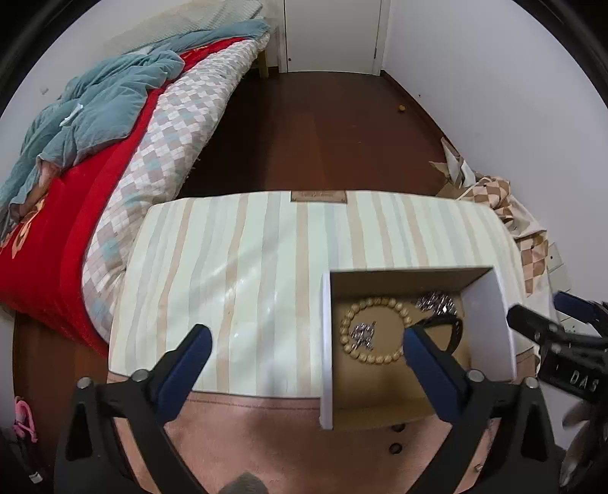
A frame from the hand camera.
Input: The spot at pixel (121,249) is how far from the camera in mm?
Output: 256
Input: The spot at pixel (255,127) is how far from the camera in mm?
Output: 1117
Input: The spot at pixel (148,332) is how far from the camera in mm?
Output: 212
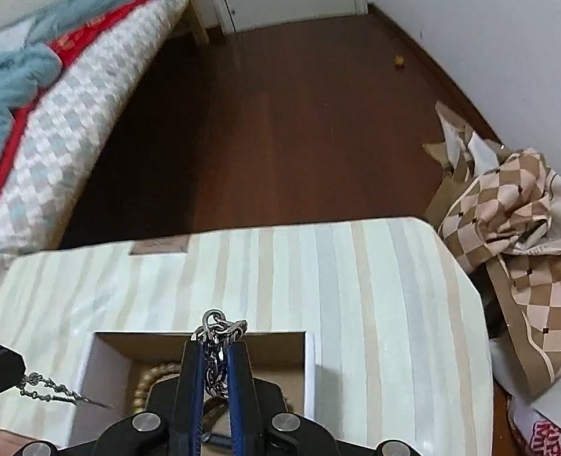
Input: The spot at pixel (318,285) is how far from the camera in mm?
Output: 329
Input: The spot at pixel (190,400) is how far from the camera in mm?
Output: 81
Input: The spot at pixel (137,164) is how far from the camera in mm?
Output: 1244
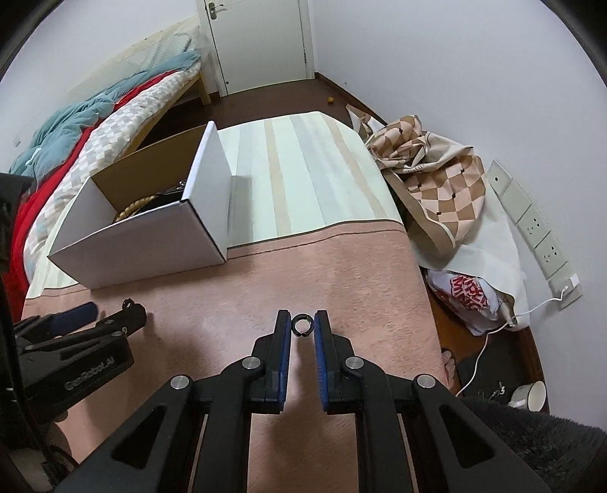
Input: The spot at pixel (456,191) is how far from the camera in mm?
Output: 490
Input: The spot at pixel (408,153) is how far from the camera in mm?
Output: 541
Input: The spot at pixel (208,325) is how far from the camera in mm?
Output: 150
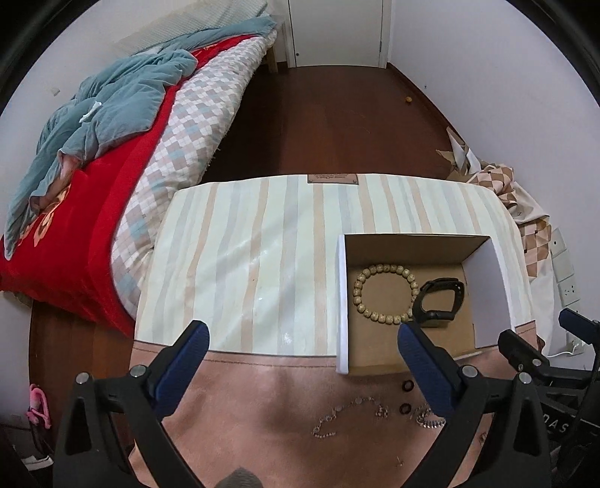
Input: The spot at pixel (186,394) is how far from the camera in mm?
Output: 202
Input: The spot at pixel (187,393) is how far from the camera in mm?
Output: 203
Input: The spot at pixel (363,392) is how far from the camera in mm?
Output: 199
